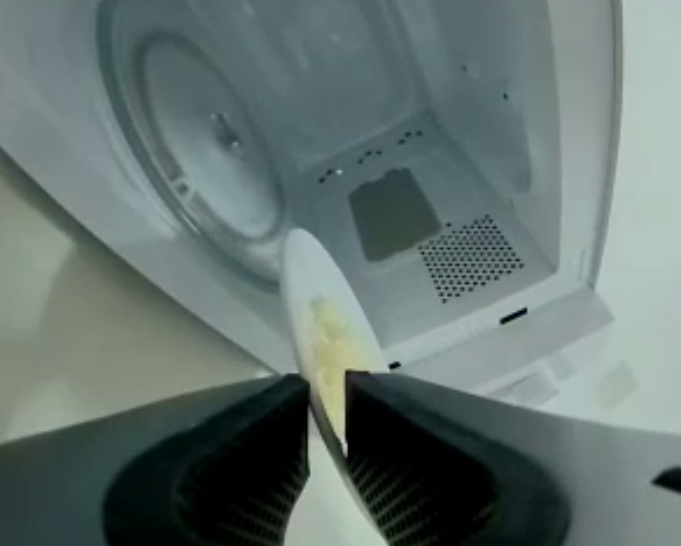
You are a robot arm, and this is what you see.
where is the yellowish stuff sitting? the yellowish stuff is on the white dish held between the gripper's fingers.
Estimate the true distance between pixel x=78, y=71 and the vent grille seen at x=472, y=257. The distance is about 271 millimetres.
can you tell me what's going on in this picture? a gripper with dark fingers is holding a white dish with some pale yellow stuff on it in front of an open, empty white microwave.
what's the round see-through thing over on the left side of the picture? it's the glass turntable plate of a microwave.
